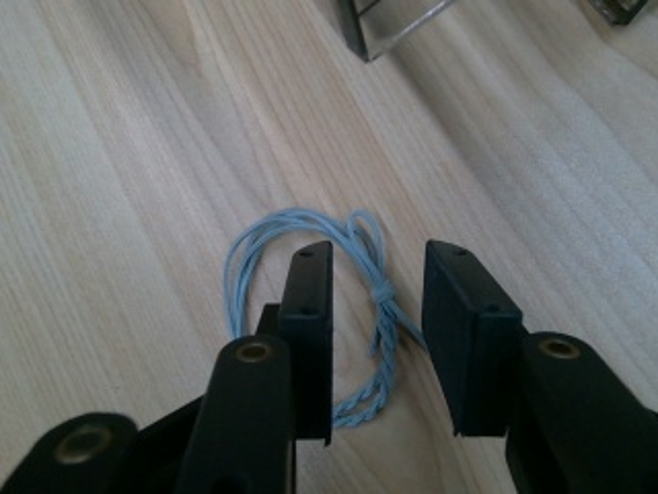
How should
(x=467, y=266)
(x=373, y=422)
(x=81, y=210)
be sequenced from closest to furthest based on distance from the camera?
1. (x=467, y=266)
2. (x=373, y=422)
3. (x=81, y=210)

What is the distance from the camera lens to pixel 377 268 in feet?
0.417

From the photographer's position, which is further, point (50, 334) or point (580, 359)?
point (50, 334)

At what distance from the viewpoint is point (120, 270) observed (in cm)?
14.2

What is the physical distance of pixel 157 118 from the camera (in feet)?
0.476

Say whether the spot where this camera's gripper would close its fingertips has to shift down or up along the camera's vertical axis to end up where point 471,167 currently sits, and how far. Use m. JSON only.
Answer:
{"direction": "up", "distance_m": 0.029}

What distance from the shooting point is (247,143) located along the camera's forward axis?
0.140m

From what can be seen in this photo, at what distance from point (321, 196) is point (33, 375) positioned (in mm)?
107

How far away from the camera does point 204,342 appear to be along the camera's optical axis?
0.444 ft

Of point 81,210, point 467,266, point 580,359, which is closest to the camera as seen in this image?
point 580,359

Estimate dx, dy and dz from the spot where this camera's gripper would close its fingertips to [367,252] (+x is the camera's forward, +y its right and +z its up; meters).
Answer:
(0.017, -0.001, 0.005)

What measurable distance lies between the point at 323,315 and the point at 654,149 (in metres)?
0.110

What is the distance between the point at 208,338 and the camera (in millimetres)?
135

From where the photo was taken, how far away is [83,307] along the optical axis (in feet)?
0.468

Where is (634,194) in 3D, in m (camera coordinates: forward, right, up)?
(0.120, 0.084, 0.014)

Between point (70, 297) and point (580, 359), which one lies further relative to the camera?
point (70, 297)

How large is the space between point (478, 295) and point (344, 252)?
0.060 metres

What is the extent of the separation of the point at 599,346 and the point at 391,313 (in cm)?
5.7

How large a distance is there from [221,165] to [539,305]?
0.336 ft

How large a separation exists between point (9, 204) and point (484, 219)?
0.500 feet

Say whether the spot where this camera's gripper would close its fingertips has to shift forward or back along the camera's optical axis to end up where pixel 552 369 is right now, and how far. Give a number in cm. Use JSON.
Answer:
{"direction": "back", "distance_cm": 4.8}

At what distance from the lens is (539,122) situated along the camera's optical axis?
0.126m

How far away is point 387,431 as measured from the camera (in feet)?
0.409

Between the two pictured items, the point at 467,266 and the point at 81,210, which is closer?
the point at 467,266

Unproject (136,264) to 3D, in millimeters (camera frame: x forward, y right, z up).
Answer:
(141, -60, -5)

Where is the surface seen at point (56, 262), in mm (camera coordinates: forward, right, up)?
(146, -88, -5)

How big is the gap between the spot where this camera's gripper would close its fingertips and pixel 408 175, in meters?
0.035
